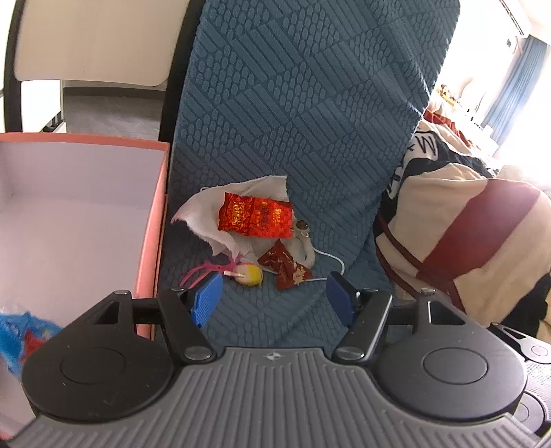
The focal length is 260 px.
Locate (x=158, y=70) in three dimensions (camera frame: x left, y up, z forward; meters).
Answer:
(0.144, 0.181, 0.258)

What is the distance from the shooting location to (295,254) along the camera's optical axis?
379 millimetres

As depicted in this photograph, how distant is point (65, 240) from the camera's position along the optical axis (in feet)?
0.858

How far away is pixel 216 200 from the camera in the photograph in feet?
1.164

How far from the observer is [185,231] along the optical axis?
0.346 metres

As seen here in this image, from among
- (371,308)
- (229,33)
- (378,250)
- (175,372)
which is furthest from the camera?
(378,250)

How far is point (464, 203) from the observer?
11.58 inches

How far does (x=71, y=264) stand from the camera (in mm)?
245

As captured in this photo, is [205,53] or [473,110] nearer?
[205,53]

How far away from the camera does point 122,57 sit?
0.237m

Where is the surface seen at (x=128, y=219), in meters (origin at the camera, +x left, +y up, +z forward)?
(0.210, -0.004, 0.327)

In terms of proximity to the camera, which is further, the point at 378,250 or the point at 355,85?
the point at 378,250

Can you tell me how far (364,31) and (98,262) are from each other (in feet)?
1.467

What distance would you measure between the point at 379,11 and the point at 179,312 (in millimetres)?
377

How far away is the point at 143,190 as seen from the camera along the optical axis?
12.83 inches

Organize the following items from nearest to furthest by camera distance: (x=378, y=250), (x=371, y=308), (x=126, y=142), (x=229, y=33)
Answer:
(x=371, y=308) → (x=229, y=33) → (x=126, y=142) → (x=378, y=250)

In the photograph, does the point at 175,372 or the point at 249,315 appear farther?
the point at 249,315

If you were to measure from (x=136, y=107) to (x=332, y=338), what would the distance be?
174.0 centimetres

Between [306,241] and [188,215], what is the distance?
183mm

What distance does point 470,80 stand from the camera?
182.9 cm

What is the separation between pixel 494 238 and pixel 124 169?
0.508 meters

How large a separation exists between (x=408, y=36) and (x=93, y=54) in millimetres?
431

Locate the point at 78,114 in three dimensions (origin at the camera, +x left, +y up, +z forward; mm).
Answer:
(1234, 639, 1172)
